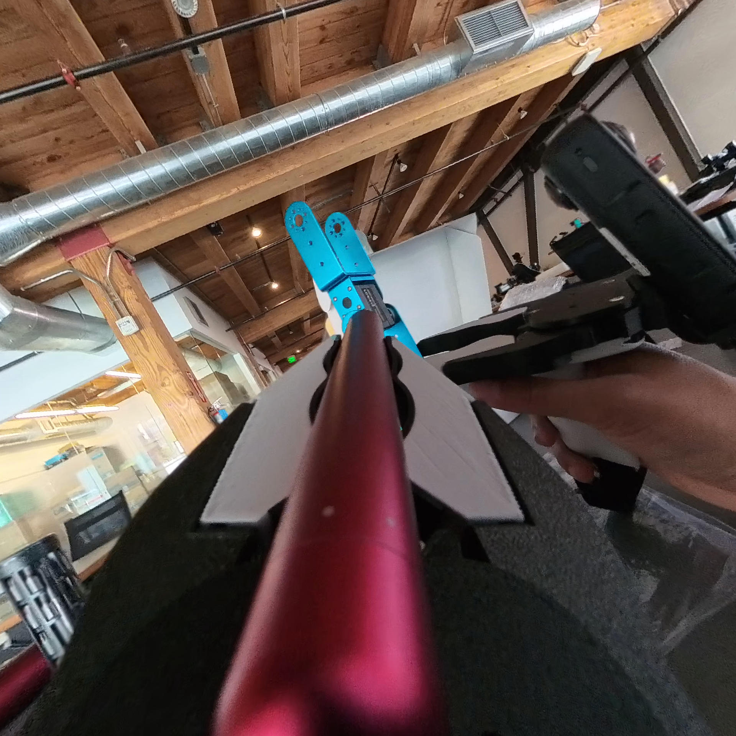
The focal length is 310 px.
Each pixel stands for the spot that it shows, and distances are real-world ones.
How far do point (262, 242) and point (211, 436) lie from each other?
18.275ft

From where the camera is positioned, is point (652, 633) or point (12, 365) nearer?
point (652, 633)

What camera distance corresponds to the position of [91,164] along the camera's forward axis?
8.280 ft

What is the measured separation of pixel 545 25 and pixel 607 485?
4.468 m

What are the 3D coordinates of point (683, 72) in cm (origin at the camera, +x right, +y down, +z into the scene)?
(425.3, -399.0, 416.6)

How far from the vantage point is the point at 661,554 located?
0.555 ft

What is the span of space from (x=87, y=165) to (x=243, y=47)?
61.49 inches

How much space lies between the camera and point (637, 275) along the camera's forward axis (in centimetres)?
16.0

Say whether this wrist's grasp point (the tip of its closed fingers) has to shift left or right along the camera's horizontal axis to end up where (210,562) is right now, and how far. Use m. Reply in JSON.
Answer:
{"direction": "left", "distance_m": 0.028}

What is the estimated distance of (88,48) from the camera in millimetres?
1683

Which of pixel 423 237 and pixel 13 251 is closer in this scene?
pixel 423 237

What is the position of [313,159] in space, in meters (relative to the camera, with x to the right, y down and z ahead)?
(-0.497, -1.914, 2.832)

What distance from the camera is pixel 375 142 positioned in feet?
10.013

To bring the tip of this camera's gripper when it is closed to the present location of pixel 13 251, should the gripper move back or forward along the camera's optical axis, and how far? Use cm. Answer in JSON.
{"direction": "forward", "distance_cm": 194.7}

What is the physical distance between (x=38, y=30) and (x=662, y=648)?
286.0 centimetres

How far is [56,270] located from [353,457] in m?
3.510

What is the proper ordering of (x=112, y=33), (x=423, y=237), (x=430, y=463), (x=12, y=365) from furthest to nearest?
1. (x=12, y=365)
2. (x=112, y=33)
3. (x=423, y=237)
4. (x=430, y=463)

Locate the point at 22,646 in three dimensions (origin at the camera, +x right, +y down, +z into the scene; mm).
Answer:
(-1285, 1033, 1147)

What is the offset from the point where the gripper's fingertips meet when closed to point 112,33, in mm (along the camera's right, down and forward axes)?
(-1576, -2043, 1749)

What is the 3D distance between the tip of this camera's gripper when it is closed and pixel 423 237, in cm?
55.6

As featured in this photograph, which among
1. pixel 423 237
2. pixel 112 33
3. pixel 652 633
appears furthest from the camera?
pixel 112 33

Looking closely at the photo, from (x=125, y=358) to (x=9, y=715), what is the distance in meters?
4.211

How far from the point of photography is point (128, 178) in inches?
84.88

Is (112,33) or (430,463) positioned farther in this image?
(112,33)

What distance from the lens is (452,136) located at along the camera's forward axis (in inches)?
173.54

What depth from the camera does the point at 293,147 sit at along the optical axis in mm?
2807

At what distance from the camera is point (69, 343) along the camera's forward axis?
294.9 centimetres
